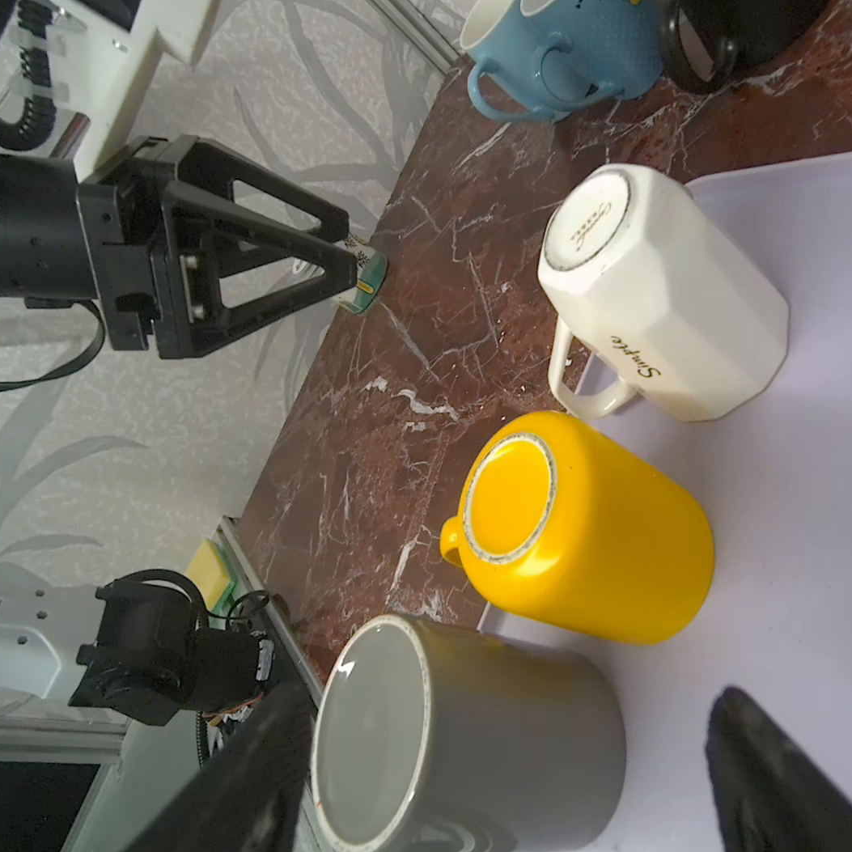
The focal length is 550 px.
- If you had to point to where the yellow mug located at (577,537) is, would you point left or right of centre?
= right
- If a crop mistakenly cut the yellow mug located at (577,537) out of the photo, which half was kept, left or right?
= left
